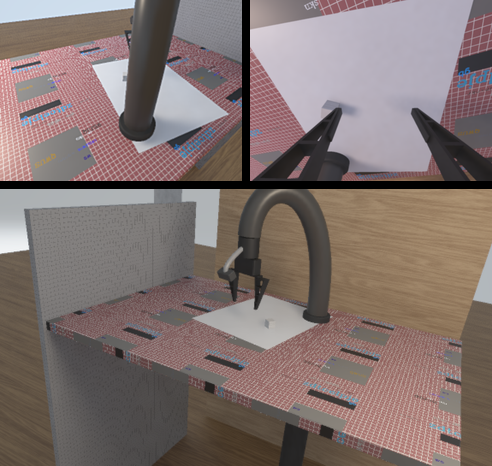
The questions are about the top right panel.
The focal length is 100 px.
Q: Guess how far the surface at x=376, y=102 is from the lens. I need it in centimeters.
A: about 18.0 cm
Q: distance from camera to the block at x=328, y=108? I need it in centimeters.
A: about 16.4 cm
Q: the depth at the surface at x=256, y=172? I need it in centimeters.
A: about 33.9 cm
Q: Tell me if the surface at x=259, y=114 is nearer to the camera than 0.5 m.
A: yes
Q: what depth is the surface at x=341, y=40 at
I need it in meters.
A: about 0.133 m
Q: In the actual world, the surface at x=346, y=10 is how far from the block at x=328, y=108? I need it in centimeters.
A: about 13.8 cm
